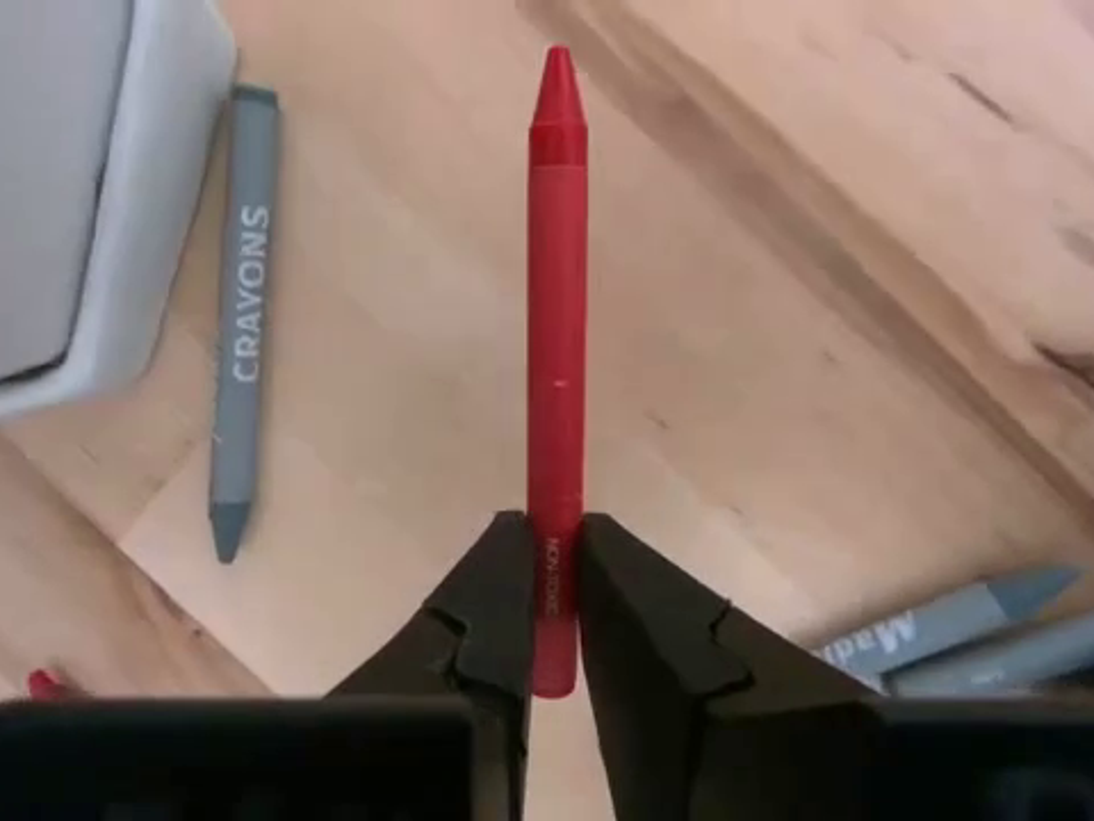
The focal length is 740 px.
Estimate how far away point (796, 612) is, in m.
0.129
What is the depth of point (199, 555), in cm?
14.7
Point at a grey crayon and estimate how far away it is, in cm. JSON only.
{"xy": [994, 603], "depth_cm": 12.2}
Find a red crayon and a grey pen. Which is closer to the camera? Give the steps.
Red crayon: at (559, 126), depth: about 8.6 cm
Grey pen: at (256, 103), depth: about 12.6 cm
Compare the depths: 8.6 < 12.6
Answer: red crayon
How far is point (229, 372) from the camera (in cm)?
13.4
